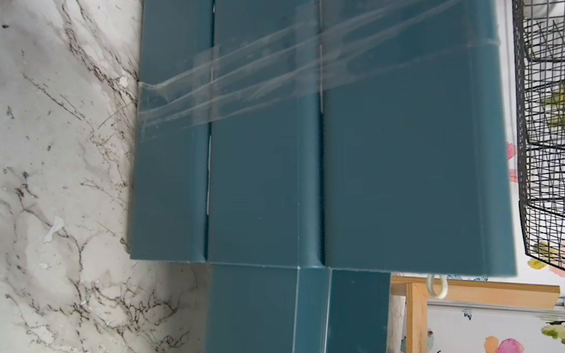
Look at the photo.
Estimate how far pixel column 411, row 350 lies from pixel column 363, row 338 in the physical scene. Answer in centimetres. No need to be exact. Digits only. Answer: 42
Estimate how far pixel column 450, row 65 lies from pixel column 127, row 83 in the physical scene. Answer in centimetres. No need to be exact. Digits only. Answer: 21
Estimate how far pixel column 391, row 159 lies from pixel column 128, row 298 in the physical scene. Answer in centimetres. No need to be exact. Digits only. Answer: 20
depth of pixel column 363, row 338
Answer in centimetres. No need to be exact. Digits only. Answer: 31
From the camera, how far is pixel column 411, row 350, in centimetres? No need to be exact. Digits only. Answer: 66
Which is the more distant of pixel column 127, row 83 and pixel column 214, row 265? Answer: pixel column 127, row 83
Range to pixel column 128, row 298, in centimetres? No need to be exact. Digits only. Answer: 23
